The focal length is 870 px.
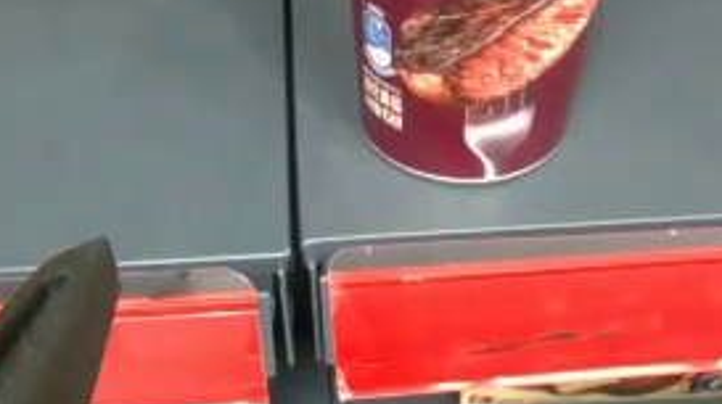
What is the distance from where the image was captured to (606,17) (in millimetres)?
295

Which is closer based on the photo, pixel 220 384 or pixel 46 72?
pixel 220 384

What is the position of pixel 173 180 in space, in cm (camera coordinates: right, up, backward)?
(-5.6, 0.6, -26.4)

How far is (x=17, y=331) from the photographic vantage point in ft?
0.324

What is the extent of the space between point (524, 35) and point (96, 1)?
186 millimetres

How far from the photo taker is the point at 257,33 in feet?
1.031

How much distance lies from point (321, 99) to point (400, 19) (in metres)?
0.067

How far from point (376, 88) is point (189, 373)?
9.3 cm

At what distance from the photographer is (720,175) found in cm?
24.6

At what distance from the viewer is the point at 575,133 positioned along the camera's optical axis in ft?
0.849

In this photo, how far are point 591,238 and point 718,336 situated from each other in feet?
0.157

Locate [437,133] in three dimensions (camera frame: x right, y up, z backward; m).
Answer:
(0.021, 0.018, -0.234)

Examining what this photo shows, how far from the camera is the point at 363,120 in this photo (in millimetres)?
260

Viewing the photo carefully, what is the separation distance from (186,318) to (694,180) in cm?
14.8

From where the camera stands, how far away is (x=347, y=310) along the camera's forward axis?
23.1 cm

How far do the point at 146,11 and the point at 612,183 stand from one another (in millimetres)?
183

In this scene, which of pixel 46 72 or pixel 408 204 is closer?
pixel 408 204

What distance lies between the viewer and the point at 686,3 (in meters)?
0.298

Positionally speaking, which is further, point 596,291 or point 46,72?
point 46,72

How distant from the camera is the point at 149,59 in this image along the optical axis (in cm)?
30.8

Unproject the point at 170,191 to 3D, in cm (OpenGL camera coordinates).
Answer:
(-5.6, 0.3, -26.0)
